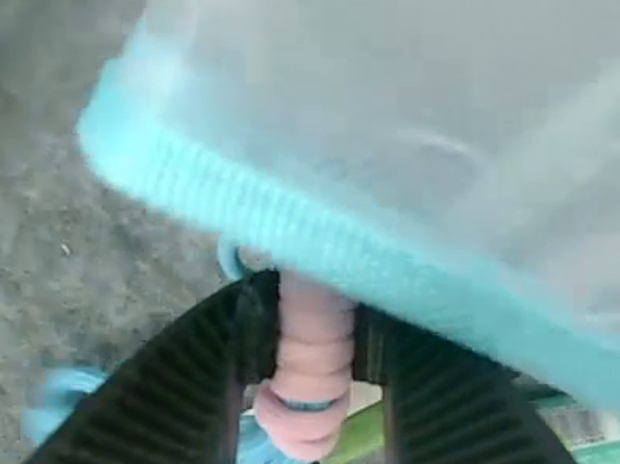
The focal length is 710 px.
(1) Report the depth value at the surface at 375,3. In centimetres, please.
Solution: 12.6 cm
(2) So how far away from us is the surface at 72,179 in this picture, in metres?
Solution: 0.150 m
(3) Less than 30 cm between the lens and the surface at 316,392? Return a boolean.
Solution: true
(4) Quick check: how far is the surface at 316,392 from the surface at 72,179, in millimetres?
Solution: 69 mm
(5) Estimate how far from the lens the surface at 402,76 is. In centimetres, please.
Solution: 13.2 cm
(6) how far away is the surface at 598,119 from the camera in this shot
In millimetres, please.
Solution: 134 mm
